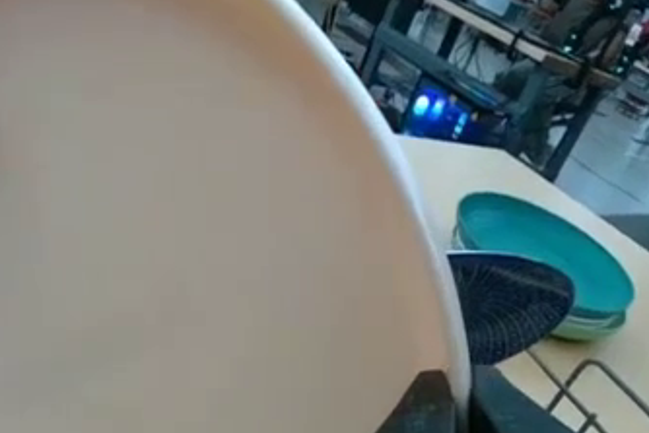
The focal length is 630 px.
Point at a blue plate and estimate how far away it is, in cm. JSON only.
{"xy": [506, 224], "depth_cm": 90.1}
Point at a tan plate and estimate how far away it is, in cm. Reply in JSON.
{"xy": [113, 299], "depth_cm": 13.5}
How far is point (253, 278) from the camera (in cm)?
12.7
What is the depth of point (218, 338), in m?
0.132
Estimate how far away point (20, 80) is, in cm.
12.3
